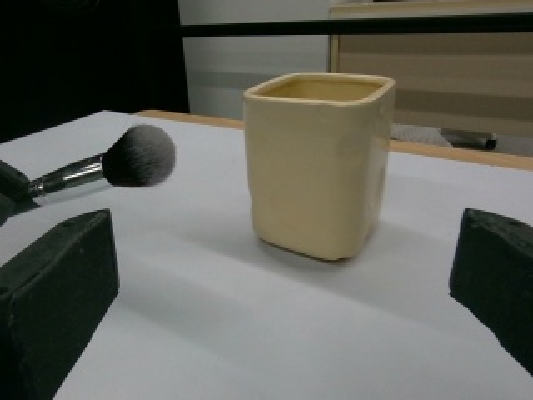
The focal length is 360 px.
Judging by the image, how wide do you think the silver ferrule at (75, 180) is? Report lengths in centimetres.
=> 1.7 centimetres.
